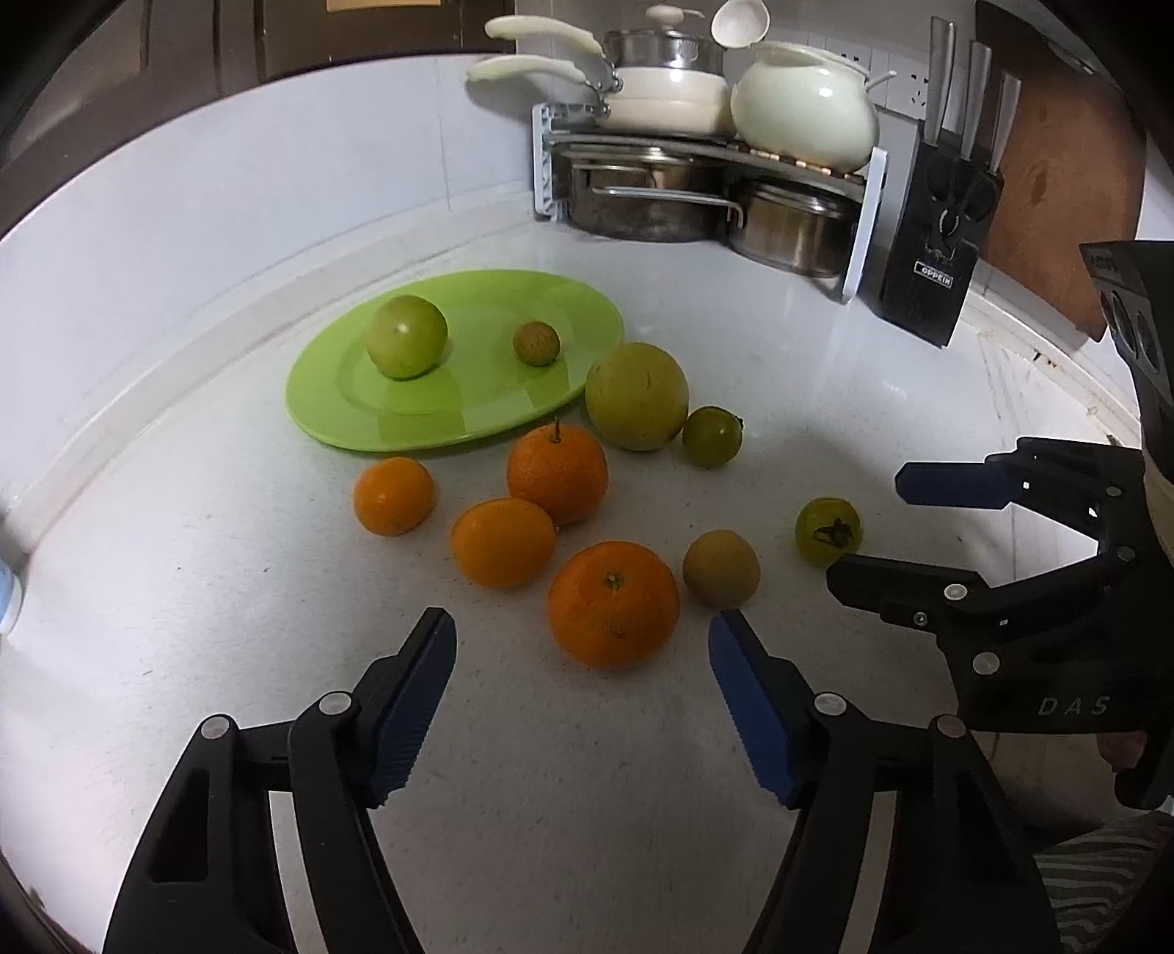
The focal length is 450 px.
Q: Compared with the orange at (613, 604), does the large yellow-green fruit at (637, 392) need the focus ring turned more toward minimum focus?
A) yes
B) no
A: B
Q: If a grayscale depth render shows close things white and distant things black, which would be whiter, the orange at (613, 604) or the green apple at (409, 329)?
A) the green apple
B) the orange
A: B
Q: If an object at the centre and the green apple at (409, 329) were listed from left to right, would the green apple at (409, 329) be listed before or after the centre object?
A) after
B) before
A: B
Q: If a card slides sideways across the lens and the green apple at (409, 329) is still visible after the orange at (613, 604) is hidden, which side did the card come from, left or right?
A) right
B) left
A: A
